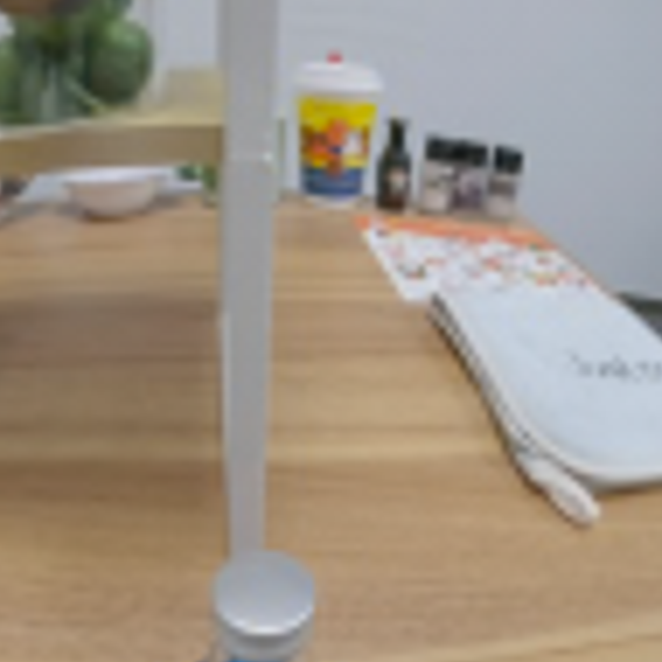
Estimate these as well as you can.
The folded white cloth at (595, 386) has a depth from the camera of 33 cm.
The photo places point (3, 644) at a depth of 17 cm.
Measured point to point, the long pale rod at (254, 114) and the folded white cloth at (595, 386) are 27 cm apart.
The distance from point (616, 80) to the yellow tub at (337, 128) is 197 cm.
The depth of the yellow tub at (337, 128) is 57 cm.
